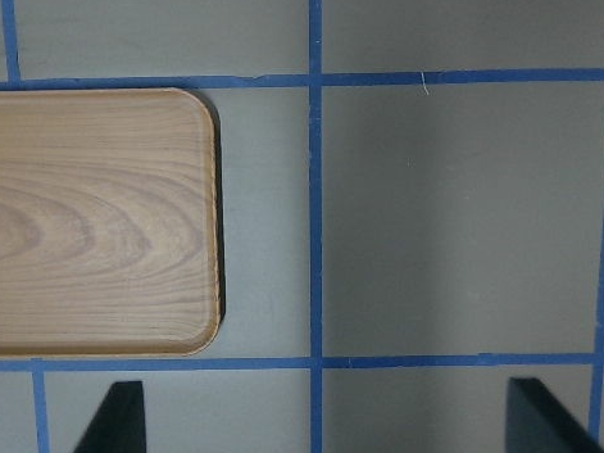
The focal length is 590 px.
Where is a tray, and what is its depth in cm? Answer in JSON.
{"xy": [39, 223], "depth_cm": 49.7}
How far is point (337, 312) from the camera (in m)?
0.506
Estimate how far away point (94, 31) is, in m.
0.475
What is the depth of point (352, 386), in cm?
51.6
